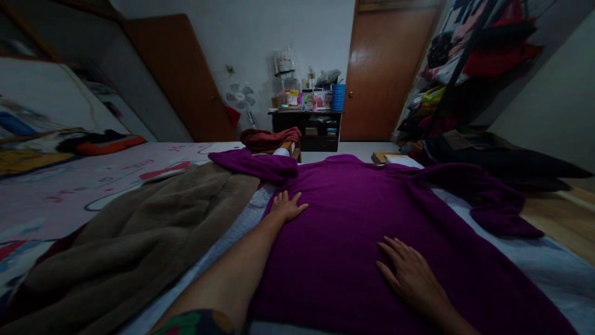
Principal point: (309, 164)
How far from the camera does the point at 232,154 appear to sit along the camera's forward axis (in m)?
0.543

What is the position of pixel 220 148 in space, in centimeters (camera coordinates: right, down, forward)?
(-72.0, -17.7, 116.8)

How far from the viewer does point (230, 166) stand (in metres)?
0.482

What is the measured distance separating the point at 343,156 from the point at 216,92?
7.724 feet

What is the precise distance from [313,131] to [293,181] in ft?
4.913

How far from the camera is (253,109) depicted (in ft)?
6.674

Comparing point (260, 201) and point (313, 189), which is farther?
point (313, 189)

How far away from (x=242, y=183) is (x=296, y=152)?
29.93 inches

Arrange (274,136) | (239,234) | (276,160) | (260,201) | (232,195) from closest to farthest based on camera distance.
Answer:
(239,234) < (232,195) < (260,201) < (276,160) < (274,136)

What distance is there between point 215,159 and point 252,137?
37.5 cm

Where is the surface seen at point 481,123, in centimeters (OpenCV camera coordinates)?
(179.3, -58.4, 150.2)

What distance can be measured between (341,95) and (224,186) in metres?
1.693

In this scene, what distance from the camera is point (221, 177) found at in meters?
0.428

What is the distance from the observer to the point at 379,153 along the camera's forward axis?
4.327 feet

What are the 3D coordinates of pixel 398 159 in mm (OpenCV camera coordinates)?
(459, -38, 745)

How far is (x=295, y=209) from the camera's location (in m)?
0.449

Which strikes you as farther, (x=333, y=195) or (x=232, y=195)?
(x=333, y=195)

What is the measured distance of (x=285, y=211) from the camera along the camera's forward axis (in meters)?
0.421

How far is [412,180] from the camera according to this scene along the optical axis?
519 mm

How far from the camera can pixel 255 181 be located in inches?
17.46

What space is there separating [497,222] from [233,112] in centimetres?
276.5

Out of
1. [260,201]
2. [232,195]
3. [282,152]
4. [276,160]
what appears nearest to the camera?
[232,195]

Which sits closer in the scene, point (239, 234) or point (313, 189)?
point (239, 234)
